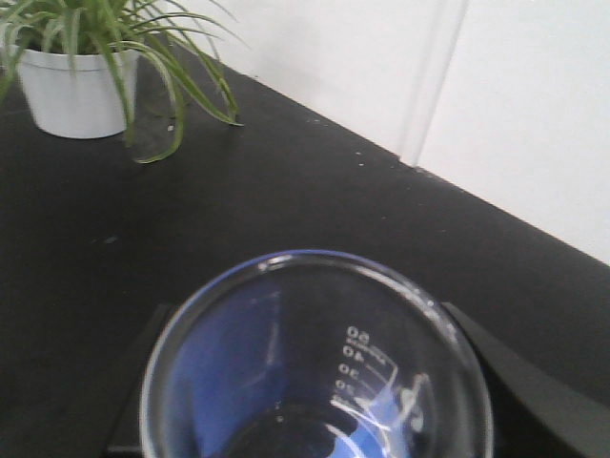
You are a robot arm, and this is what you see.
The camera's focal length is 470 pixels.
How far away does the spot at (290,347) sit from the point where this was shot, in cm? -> 11.9 centimetres.
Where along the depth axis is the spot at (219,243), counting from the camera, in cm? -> Roughly 54.7 centimetres from the viewpoint.
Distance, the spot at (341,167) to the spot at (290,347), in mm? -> It comes to 635 millimetres.
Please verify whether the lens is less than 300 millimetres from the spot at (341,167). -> No.
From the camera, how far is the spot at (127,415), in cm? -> That's 8.0 centimetres.
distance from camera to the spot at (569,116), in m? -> It's 0.621 metres away.
